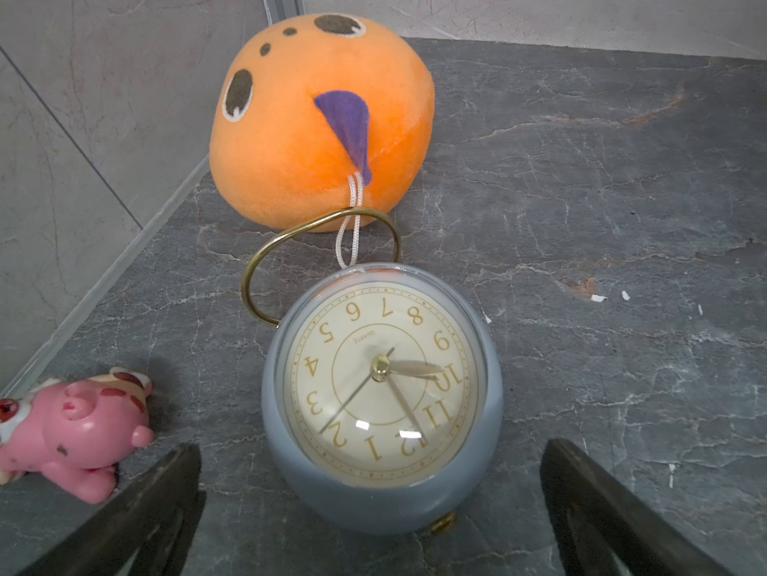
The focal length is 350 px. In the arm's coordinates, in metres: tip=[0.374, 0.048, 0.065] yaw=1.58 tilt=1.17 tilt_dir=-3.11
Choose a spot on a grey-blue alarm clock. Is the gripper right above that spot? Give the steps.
Grey-blue alarm clock: at (383, 394)
Where the gripper would land: (374, 477)
Offset right in the picture ≈ 0.002 m
Offset up in the picture ≈ 0.023 m
Picture right, in the arm's axes = (cos(yaw), sin(yaw)) = (cos(1.58), sin(1.58)) = (-0.009, 1.000)
Picture up, in the arm's axes = (-sin(yaw), cos(yaw)) = (-1.000, -0.009)
Move = offset right × picture right + offset up × picture up = 0.002 × (-0.009, 1.000) + 0.023 × (-1.000, -0.009) = (-0.023, 0.002) m
Goal = tip + move = (0.374, 0.048) + (-0.023, 0.002) = (0.351, 0.050) m
Distance to move = √((-0.023)² + 0.002²) = 0.023 m
Lined up (within 0.02 m)? 0.023 ≥ 0.02, so no
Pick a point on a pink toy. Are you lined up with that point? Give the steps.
Pink toy: at (73, 439)
Where the gripper would land: (374, 477)
Offset right in the picture ≈ -0.113 m
Offset up in the picture ≈ 0.017 m
Picture right, in the arm's axes = (cos(yaw), sin(yaw)) = (cos(1.58), sin(1.58)) = (-0.009, 1.000)
Picture up, in the arm's axes = (-sin(yaw), cos(yaw)) = (-1.000, -0.009)
Move = offset right × picture right + offset up × picture up = -0.113 × (-0.009, 1.000) + 0.017 × (-1.000, -0.009) = (-0.016, -0.113) m
Goal = tip + move = (0.374, 0.048) + (-0.016, -0.113) = (0.358, -0.065) m
Distance to move = √((-0.016)² + (-0.113)²) = 0.114 m
Lined up (within 0.02 m)? 0.114 ≥ 0.02, so no
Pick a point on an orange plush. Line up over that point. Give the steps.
Orange plush: at (323, 119)
Where the gripper would land: (374, 477)
Offset right in the picture ≈ -0.018 m
Offset up in the picture ≈ 0.115 m
Picture right, in the arm's axes = (cos(yaw), sin(yaw)) = (cos(1.58), sin(1.58)) = (-0.009, 1.000)
Picture up, in the arm's axes = (-sin(yaw), cos(yaw)) = (-1.000, -0.009)
Move = offset right × picture right + offset up × picture up = -0.018 × (-0.009, 1.000) + 0.115 × (-1.000, -0.009) = (-0.115, -0.019) m
Goal = tip + move = (0.374, 0.048) + (-0.115, -0.019) = (0.259, 0.029) m
Distance to move = √((-0.115)² + (-0.019)²) = 0.117 m
Lined up before the move (within 0.02 m)? 0.117 ≥ 0.02, so no
